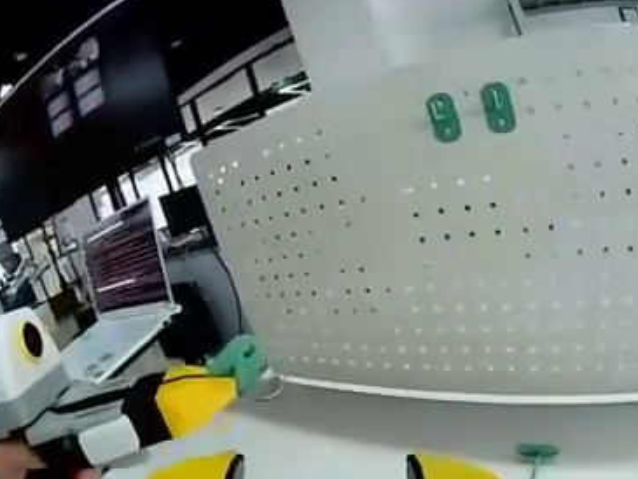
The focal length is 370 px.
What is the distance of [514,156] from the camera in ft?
0.926

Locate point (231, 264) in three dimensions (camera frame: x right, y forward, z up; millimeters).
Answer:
(-126, 526, -35)

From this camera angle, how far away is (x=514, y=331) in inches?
13.04

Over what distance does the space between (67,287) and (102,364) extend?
168.54 inches

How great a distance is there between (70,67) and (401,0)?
8.716ft

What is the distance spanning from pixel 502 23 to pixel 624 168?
2.630 metres

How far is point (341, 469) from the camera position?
345 mm

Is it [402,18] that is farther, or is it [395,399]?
[402,18]

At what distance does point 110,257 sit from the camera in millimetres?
796

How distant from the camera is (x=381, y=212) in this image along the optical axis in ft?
1.218

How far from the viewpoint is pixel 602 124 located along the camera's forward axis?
229 millimetres

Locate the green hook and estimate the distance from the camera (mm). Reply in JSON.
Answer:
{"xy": [245, 362], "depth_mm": 199}

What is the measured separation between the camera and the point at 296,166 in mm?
406

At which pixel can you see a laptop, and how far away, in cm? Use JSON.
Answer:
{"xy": [126, 273], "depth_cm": 76.9}

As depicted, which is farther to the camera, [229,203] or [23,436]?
[229,203]

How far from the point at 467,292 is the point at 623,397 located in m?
0.226

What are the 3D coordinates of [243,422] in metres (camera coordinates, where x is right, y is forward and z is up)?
(-0.109, 0.478, -0.260)

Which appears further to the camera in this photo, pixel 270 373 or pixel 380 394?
pixel 270 373

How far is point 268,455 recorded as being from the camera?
0.396m

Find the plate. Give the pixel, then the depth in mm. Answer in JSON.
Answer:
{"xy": [542, 273], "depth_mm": 299}
